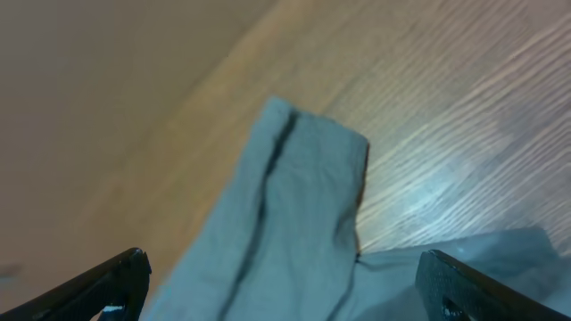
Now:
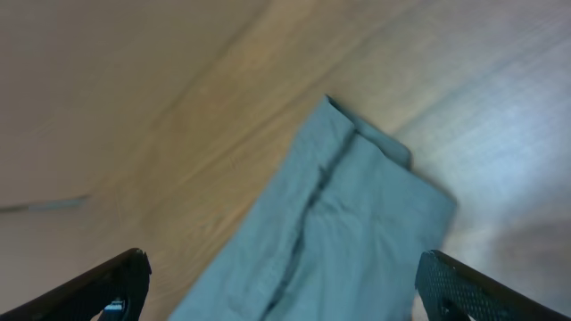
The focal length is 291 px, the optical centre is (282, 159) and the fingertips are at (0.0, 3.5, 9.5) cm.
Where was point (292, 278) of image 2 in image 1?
[258, 247]
